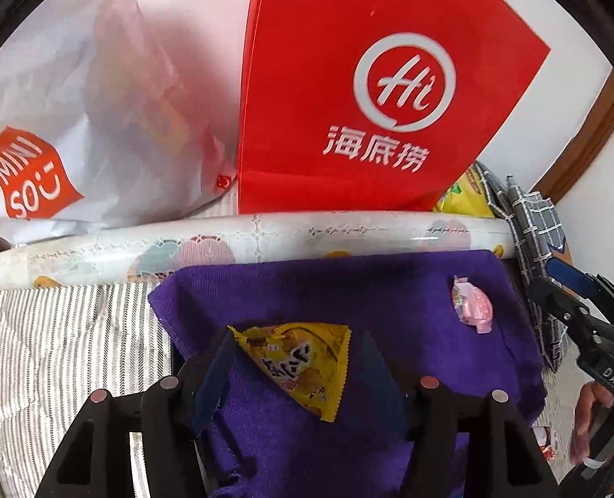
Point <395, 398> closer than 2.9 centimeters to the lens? No.
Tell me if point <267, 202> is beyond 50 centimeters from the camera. No.
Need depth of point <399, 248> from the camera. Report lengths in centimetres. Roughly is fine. 21
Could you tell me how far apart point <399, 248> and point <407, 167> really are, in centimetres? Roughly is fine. 8
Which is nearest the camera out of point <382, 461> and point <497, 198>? point <382, 461>
